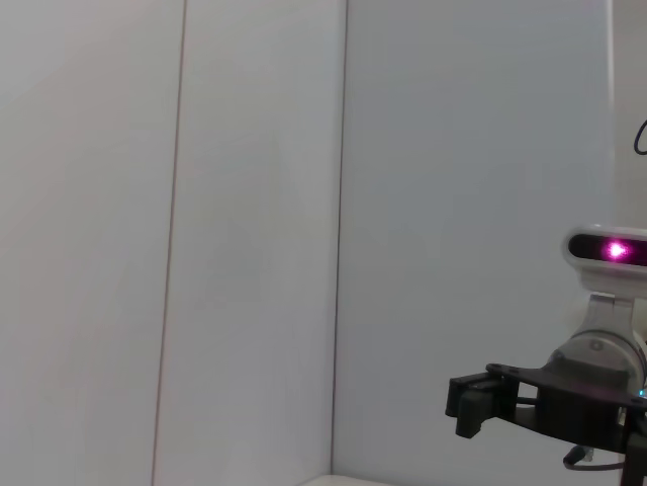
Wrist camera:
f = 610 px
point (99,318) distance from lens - 55.3 cm.
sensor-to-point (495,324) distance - 84.4 cm.
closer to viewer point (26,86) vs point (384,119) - Point (26,86).
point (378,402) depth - 90.2 cm.
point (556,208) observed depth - 82.7 cm.
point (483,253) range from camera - 86.1 cm.
